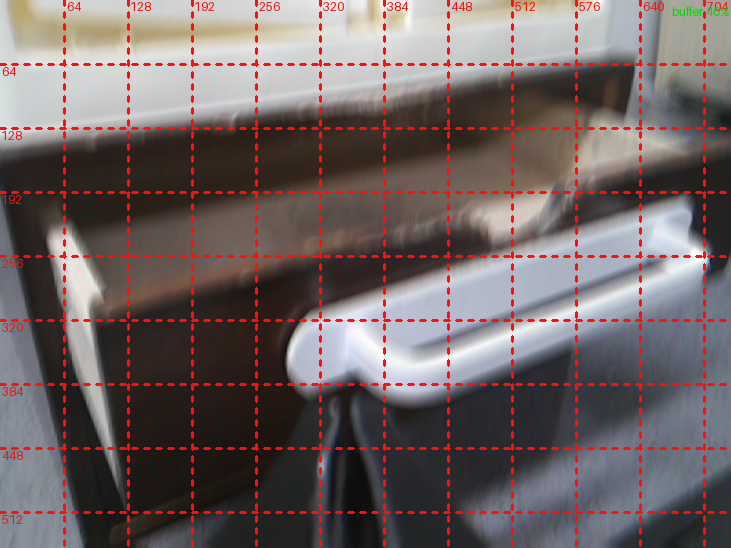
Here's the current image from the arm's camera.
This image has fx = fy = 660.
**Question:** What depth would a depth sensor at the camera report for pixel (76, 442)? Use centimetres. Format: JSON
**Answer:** {"estimate_cm": 26.1}

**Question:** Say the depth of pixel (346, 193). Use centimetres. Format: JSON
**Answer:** {"estimate_cm": 41.0}

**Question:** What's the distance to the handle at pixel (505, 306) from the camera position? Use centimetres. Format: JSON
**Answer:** {"estimate_cm": 25.4}

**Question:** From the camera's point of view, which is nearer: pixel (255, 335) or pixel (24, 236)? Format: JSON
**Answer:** {"estimate": "pixel (255, 335)"}

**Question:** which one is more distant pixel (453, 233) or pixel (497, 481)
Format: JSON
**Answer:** {"estimate": "pixel (497, 481)"}

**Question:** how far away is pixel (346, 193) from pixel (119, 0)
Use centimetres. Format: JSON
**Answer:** {"estimate_cm": 20.3}

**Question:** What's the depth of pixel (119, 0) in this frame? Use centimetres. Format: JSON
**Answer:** {"estimate_cm": 22.5}

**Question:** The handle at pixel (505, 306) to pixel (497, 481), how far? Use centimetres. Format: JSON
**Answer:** {"estimate_cm": 15.3}

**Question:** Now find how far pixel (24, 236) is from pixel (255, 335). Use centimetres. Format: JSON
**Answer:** {"estimate_cm": 9.7}

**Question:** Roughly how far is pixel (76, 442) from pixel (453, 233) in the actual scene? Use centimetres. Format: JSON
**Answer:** {"estimate_cm": 16.7}

